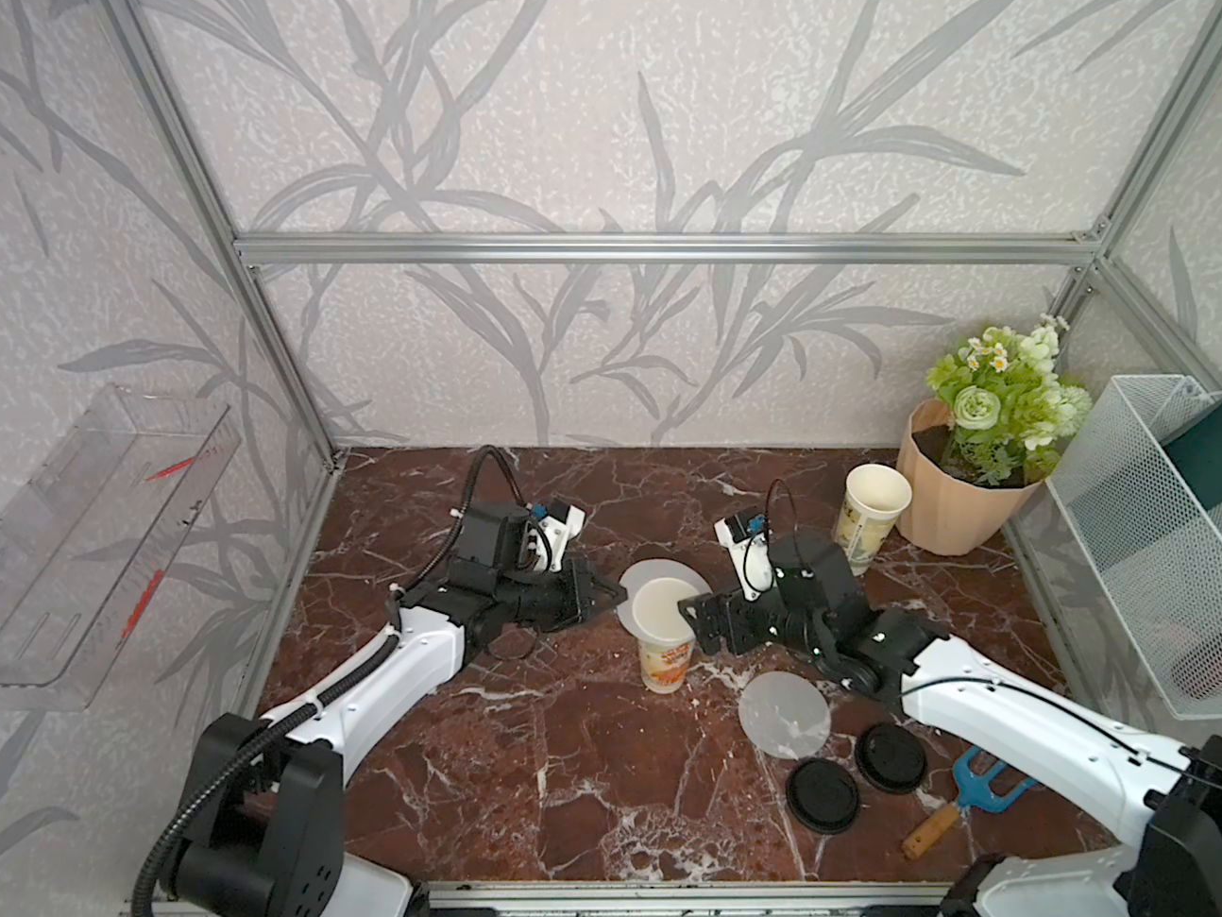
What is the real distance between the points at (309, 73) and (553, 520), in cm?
59.6
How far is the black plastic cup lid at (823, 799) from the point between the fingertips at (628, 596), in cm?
34.0
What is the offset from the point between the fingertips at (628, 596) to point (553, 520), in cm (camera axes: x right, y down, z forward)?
-8.5, -9.0, -3.7
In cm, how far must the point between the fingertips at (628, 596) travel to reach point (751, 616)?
16.8
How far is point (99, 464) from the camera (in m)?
0.747
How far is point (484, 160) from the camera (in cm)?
89.2
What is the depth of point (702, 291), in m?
1.046
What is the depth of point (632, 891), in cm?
80.7
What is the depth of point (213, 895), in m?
0.436
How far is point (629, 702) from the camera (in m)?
0.938
